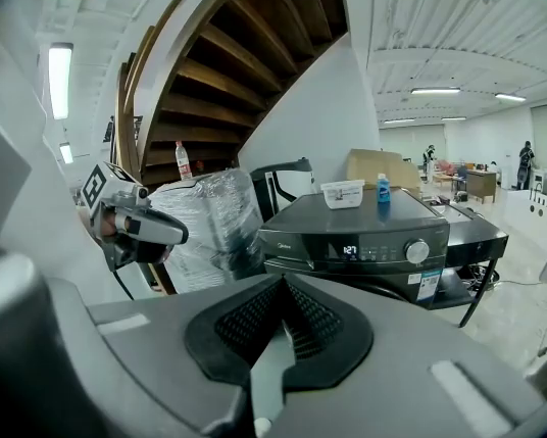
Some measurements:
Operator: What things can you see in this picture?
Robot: There is a dark washing machine with a white basket and a blue bottle on top, a plastic-wrapped object, a wooden staircase, robot parts, ceiling lights, and desks and people in the background.
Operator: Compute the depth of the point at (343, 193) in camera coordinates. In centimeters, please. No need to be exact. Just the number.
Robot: 54
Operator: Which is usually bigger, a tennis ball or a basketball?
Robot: A basketball
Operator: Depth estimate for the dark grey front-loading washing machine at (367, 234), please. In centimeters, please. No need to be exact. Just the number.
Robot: 36
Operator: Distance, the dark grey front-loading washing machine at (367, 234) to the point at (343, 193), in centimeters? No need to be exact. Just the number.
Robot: 23
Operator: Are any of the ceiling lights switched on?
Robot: Yes, they are lit
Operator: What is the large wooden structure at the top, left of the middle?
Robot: A staircase seen from below
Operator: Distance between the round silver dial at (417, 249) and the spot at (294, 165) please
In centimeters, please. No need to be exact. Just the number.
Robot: 119
